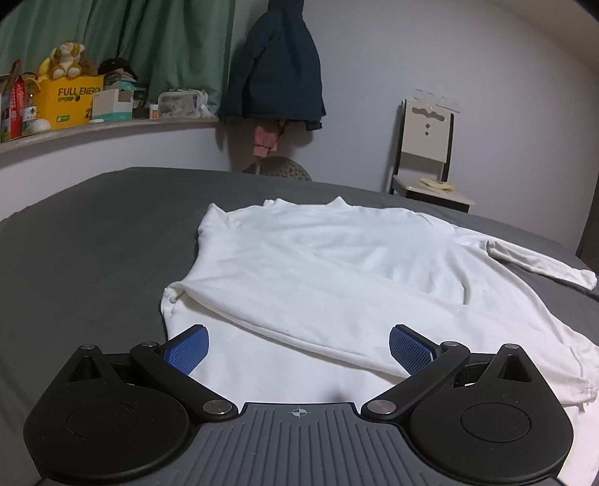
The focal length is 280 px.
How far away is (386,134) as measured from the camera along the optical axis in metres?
1.556

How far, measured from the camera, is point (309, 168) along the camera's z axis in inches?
68.02

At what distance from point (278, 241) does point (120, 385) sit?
0.292 m

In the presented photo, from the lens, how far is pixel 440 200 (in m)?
1.275

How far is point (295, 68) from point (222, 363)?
4.735 feet

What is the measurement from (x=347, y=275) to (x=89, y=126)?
67.8cm

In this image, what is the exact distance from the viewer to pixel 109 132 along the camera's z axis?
0.566 meters

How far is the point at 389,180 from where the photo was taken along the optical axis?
168.5 centimetres

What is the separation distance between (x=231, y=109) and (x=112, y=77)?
652mm

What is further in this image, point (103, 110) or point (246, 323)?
point (103, 110)

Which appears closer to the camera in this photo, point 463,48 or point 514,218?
point 463,48

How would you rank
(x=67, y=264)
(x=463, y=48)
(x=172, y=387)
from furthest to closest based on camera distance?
1. (x=463, y=48)
2. (x=67, y=264)
3. (x=172, y=387)

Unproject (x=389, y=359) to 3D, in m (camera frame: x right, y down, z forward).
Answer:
(0.069, 0.076, 0.198)

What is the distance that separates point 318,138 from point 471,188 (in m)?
1.087

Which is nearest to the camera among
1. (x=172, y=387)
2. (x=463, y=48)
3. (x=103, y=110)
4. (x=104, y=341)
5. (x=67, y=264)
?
(x=172, y=387)

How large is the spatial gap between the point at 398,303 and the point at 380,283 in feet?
0.113

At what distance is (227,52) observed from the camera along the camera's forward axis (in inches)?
42.70

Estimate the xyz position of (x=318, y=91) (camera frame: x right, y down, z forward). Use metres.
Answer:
(0.098, -0.903, 1.287)

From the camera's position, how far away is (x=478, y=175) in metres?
1.536

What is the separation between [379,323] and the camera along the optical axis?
0.237 meters

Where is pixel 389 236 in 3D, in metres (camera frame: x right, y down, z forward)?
(0.140, -0.038, 0.418)

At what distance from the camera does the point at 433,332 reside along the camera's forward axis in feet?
0.755

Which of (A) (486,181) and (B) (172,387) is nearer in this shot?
(B) (172,387)
